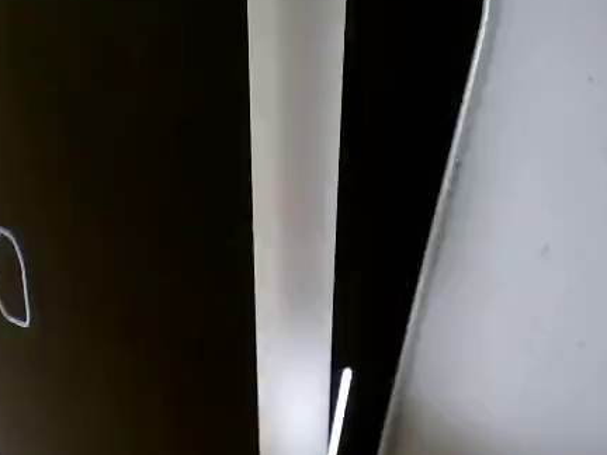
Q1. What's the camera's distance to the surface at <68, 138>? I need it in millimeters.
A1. about 134 mm

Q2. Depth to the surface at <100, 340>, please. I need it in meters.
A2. about 0.143 m

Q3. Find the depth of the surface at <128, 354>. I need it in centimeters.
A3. about 13.6 cm

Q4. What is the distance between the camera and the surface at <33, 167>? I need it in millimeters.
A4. about 148 mm

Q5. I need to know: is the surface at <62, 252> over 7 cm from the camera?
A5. yes

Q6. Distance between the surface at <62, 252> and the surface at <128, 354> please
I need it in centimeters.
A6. about 4.1 cm

